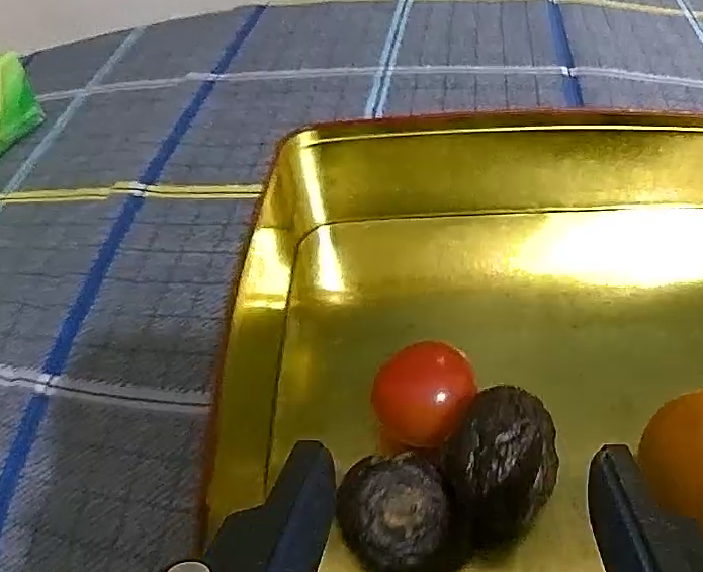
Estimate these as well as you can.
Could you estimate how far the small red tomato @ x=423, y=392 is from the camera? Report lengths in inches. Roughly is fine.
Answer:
7 inches
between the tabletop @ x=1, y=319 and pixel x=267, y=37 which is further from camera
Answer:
Pixel x=267, y=37
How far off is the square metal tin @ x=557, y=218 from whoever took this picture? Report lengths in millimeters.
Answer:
235 millimeters
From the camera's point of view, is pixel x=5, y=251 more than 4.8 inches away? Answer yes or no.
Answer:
Yes
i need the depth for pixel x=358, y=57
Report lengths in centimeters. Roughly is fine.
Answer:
35 centimeters
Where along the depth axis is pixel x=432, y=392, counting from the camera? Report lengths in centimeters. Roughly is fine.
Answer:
17 centimeters
